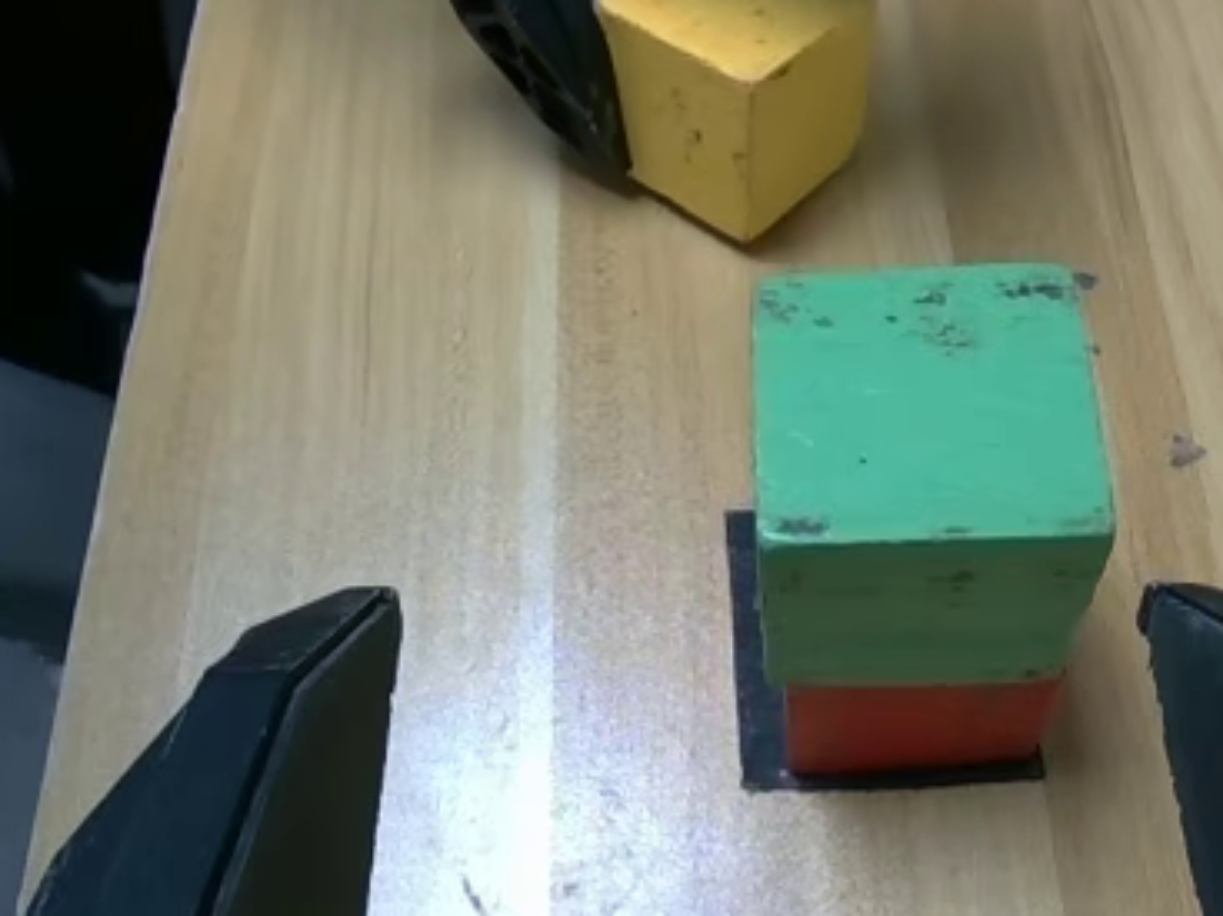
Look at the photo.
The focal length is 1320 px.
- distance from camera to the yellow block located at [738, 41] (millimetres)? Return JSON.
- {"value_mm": 248}
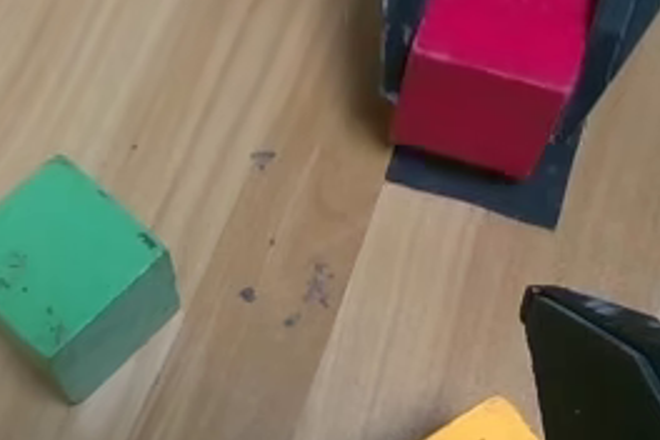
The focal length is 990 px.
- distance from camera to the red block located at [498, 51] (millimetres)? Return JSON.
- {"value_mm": 243}
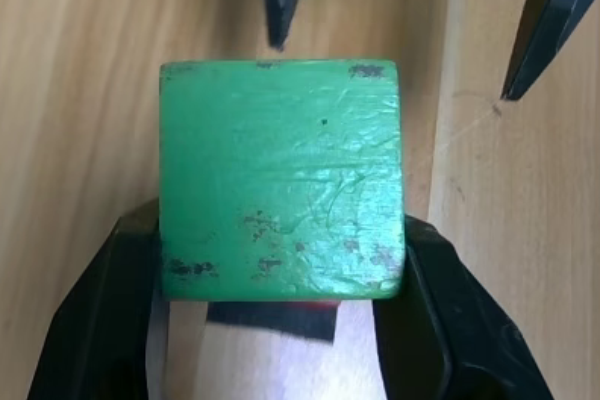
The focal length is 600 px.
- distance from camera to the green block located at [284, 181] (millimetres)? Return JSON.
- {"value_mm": 93}
